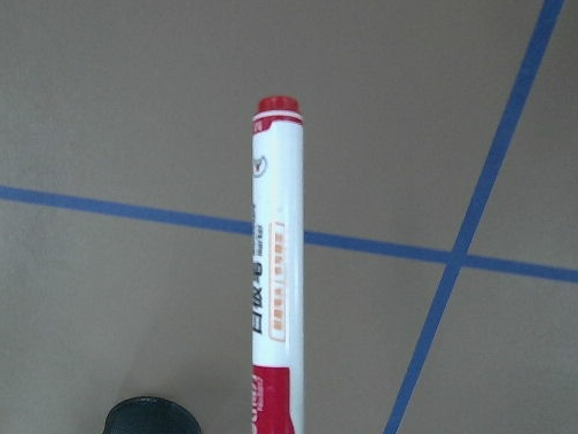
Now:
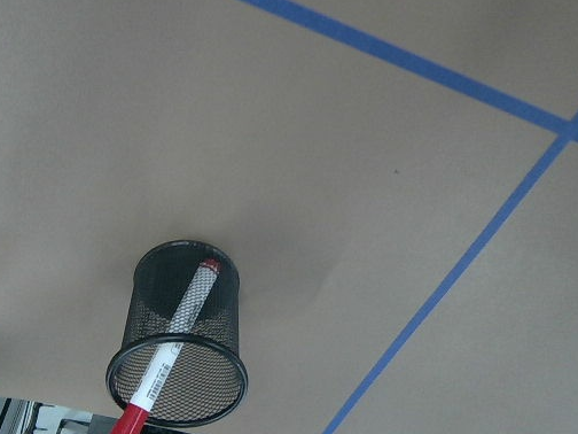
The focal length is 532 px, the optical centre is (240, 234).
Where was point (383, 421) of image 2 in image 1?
out of view
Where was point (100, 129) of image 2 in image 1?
[39, 322]
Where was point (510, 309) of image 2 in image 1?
[480, 426]
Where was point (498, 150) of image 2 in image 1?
[391, 287]
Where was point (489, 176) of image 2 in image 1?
[392, 309]
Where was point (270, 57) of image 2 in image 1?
[152, 248]
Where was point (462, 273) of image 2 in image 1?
[410, 398]
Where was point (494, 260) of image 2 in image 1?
[437, 382]
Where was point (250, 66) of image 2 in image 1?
[139, 257]
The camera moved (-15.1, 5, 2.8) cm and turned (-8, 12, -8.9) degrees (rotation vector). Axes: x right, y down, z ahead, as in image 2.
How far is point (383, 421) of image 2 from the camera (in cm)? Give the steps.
Match in image 1: out of view, so can't triangulate
Estimated depth ≈ 53.7 cm
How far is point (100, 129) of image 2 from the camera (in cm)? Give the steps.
Match in image 1: (39, 322)
Lens distortion: small
Corrected for the turn = (39, 322) rotated by (8, -12, 8.9) degrees = (-105, 208)
Disparity in x = -105 - 100 = -205 px
Pixels from centre = -105 - 240 = -345 px
Depth = (focal length * move right - pixels from centre * move ahead) / disparity = (532 * (-15.1) - (-345) * 2.8) / (-205) = (-8033.2 - (-966)) / (-205) = -7067.2 / (-205) = 34.5 cm
